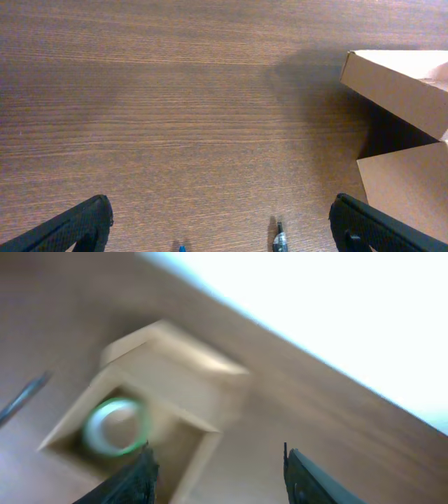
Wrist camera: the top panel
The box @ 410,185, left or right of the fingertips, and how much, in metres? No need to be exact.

right: 0.18 meters

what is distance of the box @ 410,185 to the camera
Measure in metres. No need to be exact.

roughly 0.22 meters

